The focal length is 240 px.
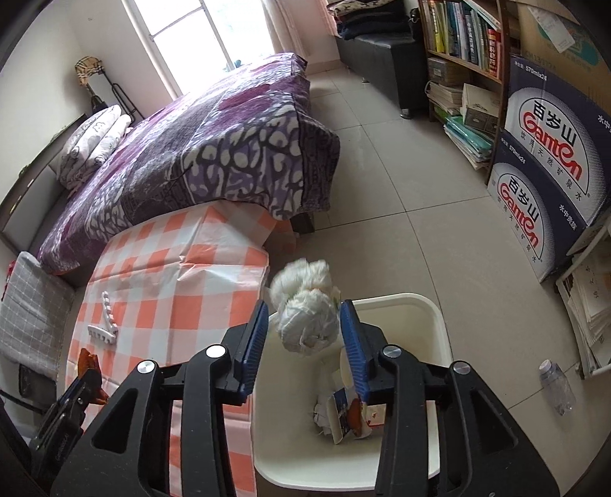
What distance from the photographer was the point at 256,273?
1.161 ft

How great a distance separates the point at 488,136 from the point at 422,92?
1.437 ft

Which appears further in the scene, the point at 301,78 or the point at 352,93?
the point at 352,93

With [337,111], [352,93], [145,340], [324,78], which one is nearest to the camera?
[145,340]

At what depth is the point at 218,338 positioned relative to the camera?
288 mm

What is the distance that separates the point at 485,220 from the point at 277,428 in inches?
28.31

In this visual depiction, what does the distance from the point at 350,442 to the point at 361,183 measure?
0.735 meters

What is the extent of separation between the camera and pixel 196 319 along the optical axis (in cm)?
31.7

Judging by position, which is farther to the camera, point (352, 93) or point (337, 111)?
point (352, 93)

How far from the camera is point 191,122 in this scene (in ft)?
2.087

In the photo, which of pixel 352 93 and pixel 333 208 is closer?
pixel 333 208

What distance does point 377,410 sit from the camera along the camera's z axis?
1.059 ft

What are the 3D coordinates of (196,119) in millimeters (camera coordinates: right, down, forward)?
(-357, -424, 639)

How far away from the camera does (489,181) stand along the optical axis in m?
0.572

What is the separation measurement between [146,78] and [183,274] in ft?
8.959

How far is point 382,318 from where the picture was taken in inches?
10.90

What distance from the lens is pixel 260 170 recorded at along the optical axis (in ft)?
1.480

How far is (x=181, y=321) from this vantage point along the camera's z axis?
31.8 centimetres

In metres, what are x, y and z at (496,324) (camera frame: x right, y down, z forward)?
(0.445, 0.177, 0.397)

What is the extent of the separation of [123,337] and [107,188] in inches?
24.20

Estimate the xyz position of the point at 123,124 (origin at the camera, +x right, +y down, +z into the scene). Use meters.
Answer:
(-1.540, -1.046, 1.348)

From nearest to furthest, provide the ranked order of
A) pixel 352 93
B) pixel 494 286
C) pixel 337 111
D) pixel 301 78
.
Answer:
pixel 494 286
pixel 301 78
pixel 337 111
pixel 352 93

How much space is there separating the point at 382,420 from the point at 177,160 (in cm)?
69.0
